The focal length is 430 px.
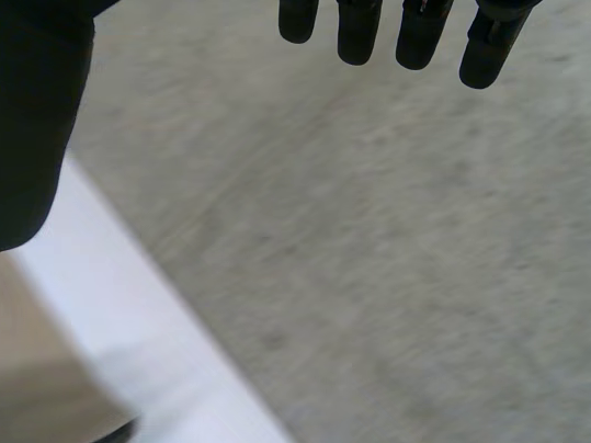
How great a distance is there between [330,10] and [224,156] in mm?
248

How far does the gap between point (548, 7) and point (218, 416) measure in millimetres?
629

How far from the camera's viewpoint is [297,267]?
1.920 ft

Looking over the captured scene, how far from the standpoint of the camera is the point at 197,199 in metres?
0.619

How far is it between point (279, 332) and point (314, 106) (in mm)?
311

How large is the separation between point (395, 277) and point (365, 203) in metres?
0.103

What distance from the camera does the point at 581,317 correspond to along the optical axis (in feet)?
1.686

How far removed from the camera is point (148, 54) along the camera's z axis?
2.109 feet

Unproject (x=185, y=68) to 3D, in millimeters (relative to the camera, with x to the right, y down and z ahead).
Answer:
(-163, -227, 629)

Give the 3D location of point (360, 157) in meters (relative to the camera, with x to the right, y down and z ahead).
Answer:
(0.085, -0.085, 0.573)

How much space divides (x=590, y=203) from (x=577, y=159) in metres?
0.054

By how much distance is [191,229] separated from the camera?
2.031 feet

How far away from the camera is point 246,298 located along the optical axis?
1.965 feet

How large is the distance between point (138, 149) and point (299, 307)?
33.5 centimetres

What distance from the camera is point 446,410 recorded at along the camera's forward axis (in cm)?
54.1

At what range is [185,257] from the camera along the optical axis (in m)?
0.619

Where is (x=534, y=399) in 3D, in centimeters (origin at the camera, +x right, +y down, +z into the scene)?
(28.3, 21.1, 52.2)

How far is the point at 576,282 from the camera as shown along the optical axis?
51.7 centimetres
